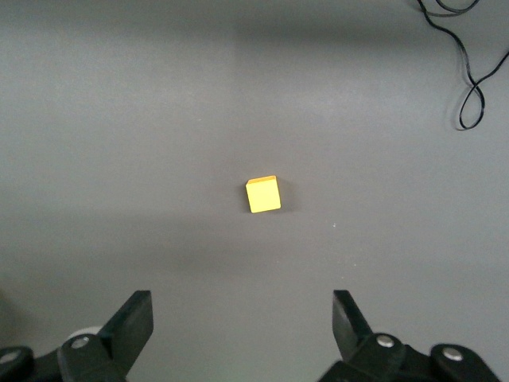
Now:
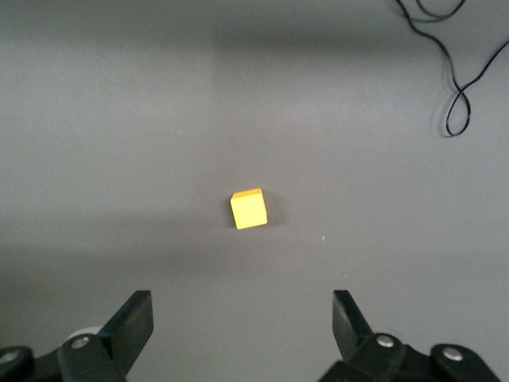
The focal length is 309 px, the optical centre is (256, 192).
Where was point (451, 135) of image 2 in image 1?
[464, 128]
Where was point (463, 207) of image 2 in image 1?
[474, 200]
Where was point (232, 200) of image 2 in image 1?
[247, 186]
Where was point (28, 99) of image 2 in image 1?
[58, 84]
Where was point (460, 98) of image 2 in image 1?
[474, 91]
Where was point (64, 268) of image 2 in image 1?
[86, 247]
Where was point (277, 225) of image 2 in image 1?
[290, 211]
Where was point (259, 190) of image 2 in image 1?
[274, 177]
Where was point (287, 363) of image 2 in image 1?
[295, 348]
